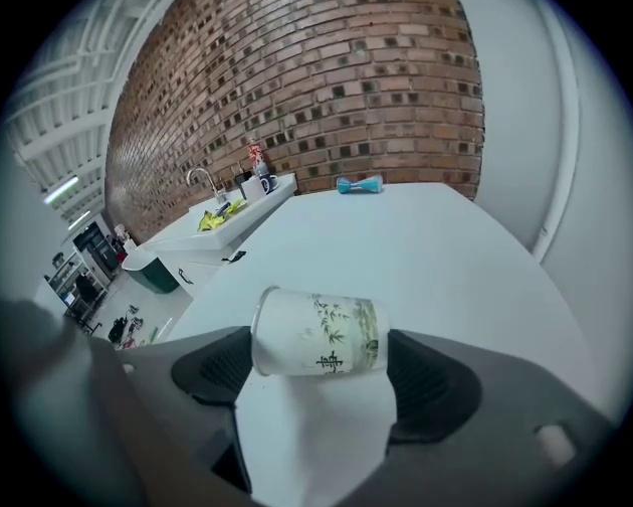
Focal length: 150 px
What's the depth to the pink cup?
Not found
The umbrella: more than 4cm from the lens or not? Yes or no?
Not in view
